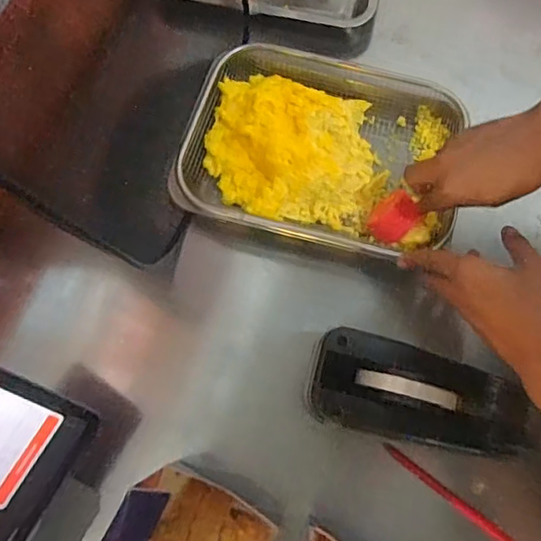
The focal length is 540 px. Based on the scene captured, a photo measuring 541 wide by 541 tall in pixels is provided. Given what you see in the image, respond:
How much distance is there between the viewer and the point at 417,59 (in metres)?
0.63

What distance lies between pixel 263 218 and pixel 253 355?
0.688 ft

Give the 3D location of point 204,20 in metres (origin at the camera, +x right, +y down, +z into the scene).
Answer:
(-0.081, -0.316, 0.645)

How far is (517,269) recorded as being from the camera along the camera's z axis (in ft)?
1.43

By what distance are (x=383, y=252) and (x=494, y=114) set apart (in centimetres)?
27.2

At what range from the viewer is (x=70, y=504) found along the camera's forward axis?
0.54 metres

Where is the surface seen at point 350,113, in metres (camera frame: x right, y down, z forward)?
(0.093, -0.182, 0.587)

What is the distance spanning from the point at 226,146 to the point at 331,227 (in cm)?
14.5

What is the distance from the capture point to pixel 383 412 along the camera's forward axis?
47.4cm

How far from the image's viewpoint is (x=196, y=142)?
58.1 cm

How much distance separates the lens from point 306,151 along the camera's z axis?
567mm

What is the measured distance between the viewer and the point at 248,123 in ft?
1.86

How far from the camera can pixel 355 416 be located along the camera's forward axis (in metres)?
0.48

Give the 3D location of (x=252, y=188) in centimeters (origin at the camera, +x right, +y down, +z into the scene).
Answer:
(-1.6, -9.2, 57.6)

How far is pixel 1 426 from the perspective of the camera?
1.589 feet

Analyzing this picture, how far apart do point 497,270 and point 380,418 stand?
157mm
